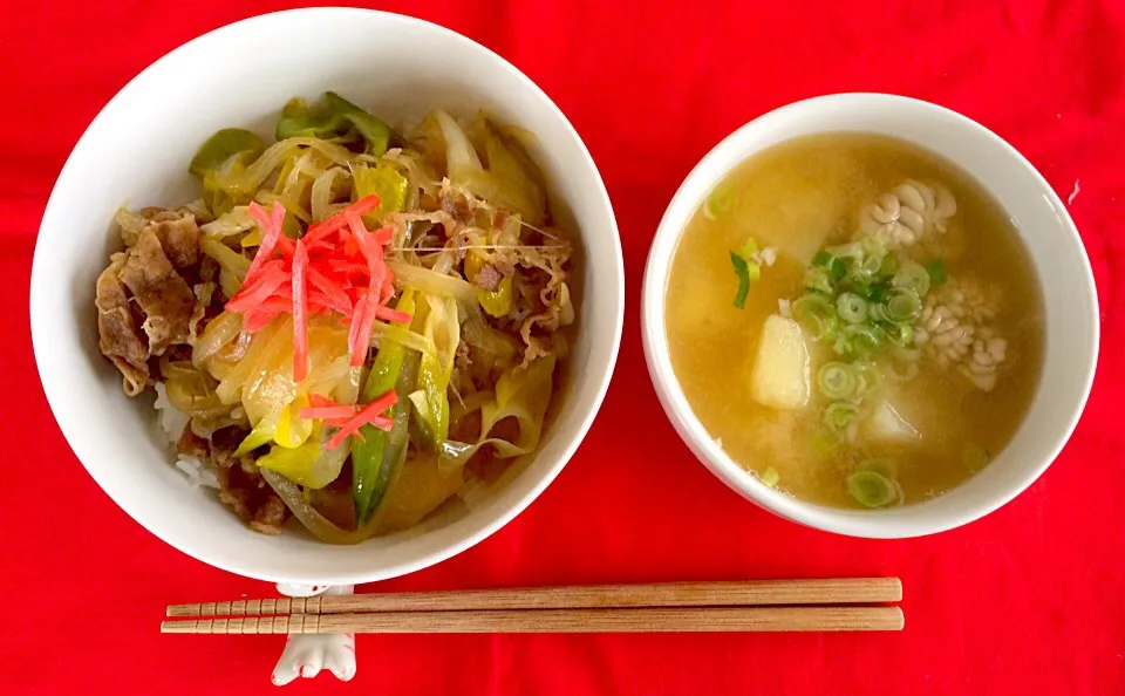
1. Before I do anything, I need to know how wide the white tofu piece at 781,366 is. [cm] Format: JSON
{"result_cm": 1.6}
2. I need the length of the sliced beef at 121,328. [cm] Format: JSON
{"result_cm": 3.9}
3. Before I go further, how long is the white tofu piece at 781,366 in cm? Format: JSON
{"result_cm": 2.8}
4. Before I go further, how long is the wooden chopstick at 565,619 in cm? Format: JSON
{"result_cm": 22.5}
